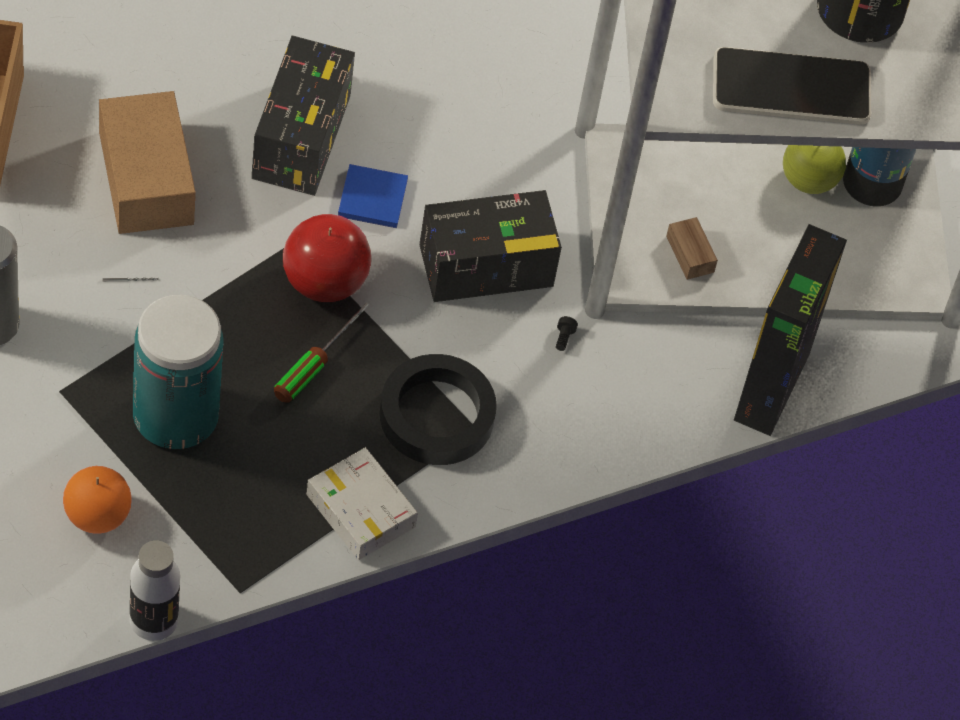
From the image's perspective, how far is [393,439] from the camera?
3.186 m

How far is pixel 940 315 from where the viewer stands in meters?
3.327

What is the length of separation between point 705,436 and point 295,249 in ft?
1.389

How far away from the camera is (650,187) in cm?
337.0

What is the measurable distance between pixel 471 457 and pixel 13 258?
1.511 feet

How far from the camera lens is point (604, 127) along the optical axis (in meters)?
3.404

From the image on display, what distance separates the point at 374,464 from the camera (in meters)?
3.150

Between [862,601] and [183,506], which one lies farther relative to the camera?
[862,601]

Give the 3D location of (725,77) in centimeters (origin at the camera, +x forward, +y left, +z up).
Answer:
(309.0, -22.0, 25.4)

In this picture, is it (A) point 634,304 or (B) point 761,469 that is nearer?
(A) point 634,304

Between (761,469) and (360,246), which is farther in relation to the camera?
(761,469)

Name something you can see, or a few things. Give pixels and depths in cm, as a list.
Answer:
- jar (177,372): 305.9 cm
- tile (373,196): 333.7 cm

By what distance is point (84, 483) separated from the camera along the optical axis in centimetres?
308.0

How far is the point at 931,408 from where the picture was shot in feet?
13.825

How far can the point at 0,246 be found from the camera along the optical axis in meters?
3.114

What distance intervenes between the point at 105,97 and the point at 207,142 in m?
0.113

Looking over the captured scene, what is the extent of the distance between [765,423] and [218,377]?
520 millimetres

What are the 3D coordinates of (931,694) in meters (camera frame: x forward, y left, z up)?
(3.999, -0.525, -0.389)
